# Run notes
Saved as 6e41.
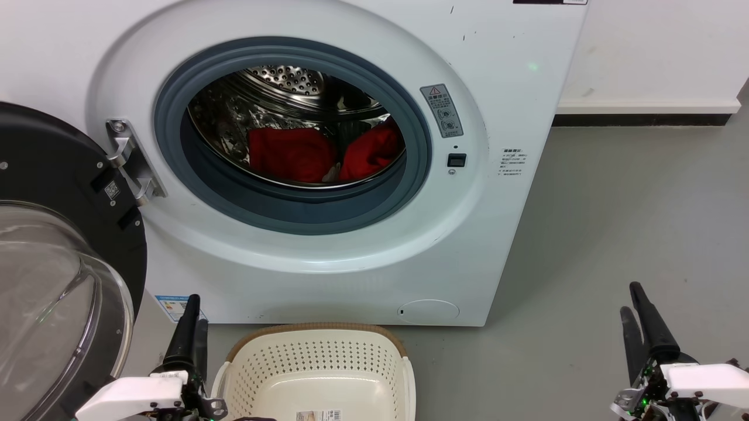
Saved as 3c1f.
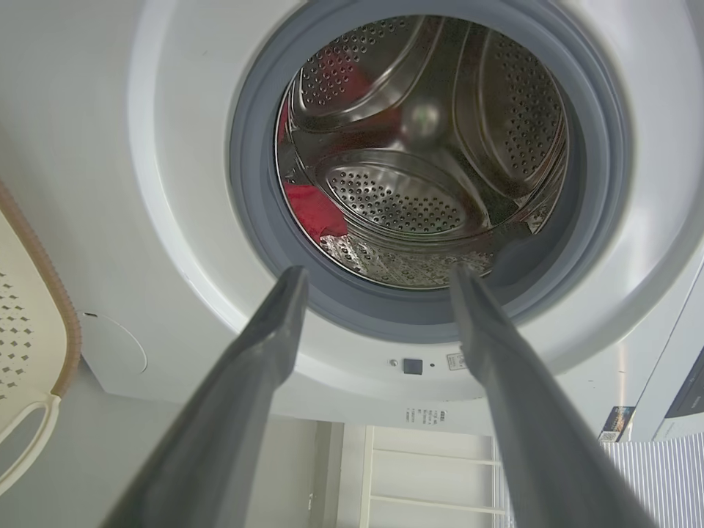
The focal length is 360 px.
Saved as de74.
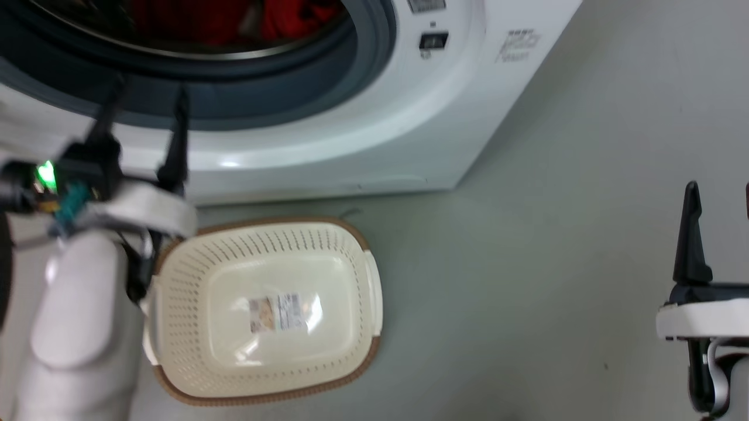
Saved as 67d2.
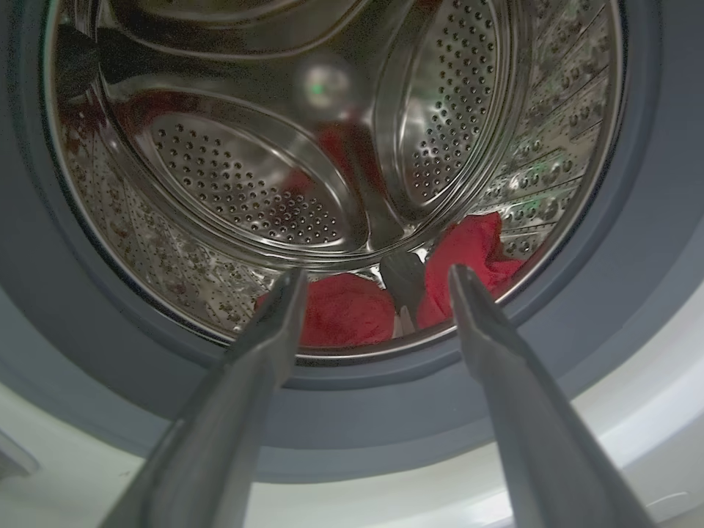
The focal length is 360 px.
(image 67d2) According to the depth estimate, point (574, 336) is 208 mm from the camera.
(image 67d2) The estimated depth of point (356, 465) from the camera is 215 mm.
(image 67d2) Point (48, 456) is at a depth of 178 mm.
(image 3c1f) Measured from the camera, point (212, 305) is 408 mm away.
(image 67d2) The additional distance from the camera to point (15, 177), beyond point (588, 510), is 87 mm.
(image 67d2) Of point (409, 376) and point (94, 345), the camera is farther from point (409, 376).
